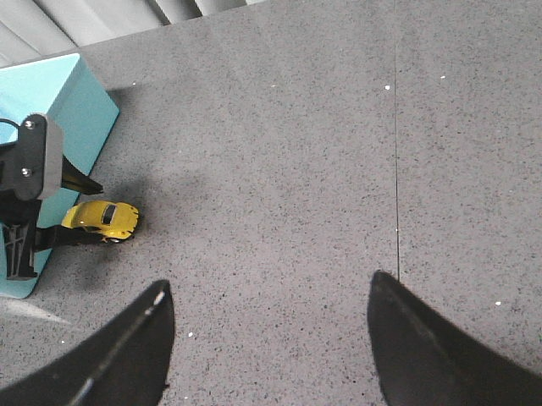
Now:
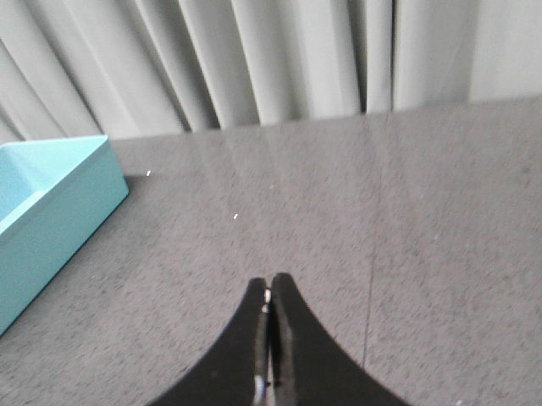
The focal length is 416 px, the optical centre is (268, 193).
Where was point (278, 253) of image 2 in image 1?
[293, 164]
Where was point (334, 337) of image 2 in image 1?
[366, 248]
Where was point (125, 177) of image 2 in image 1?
[111, 92]
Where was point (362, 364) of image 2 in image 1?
[398, 275]
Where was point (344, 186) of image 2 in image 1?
[354, 75]
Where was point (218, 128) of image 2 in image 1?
[199, 15]
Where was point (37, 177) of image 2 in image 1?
[17, 105]
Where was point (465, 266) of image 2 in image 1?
[496, 157]
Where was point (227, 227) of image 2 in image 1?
[234, 139]
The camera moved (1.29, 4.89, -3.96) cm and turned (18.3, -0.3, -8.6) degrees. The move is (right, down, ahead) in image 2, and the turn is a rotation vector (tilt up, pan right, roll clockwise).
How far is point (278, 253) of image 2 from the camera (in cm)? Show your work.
In image 1: (293, 164)
Lens distortion: small
Corrected for the turn = (293, 164) rotated by (-18.3, 0.3, 8.6) degrees = (290, 303)
Disparity in y = 303 - 253 = 50 px
Pixels from centre = 303 - 193 = 110 px
Depth = (focal length * move down - pixels from centre * move ahead) / disparity = (416 * 4.89 - 110 * (-3.96)) / 50 = (2034.24 - (-435.6)) / 50 = 2469.84 / 50 = 49.4 cm
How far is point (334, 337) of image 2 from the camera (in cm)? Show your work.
In image 1: (366, 248)
Lens distortion: small
Corrected for the turn = (366, 248) rotated by (-18.3, 0.3, 8.6) degrees = (358, 411)
Disparity in y = 411 - 337 = 74 px
Pixels from centre = 411 - 193 = 218 px
Depth = (focal length * move down - pixels from centre * move ahead) / disparity = (416 * 4.89 - 218 * (-3.96)) / 74 = (2034.24 - (-863.28)) / 74 = 2897.52 / 74 = 39.2 cm
